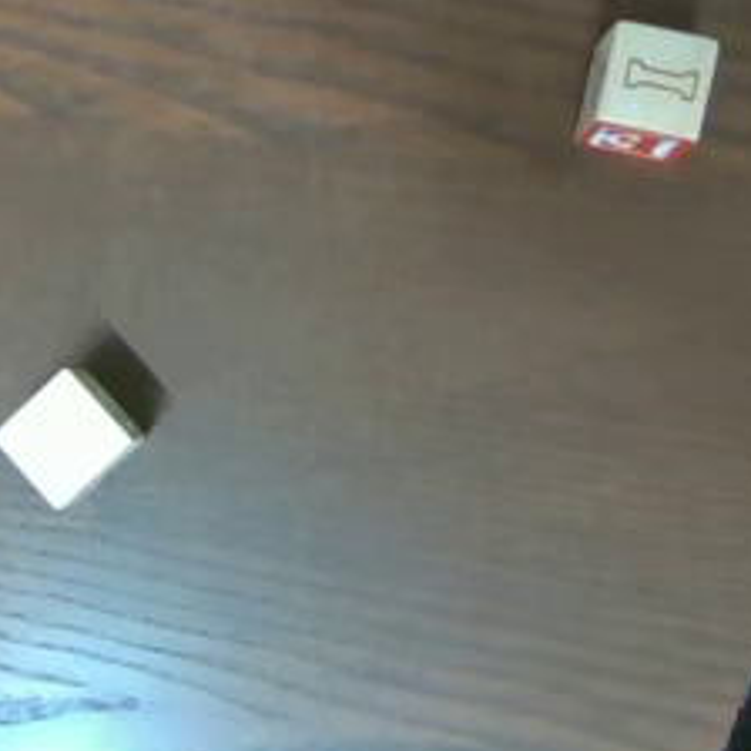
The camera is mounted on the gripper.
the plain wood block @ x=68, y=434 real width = 3.3 cm.
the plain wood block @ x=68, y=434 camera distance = 31.9 cm.
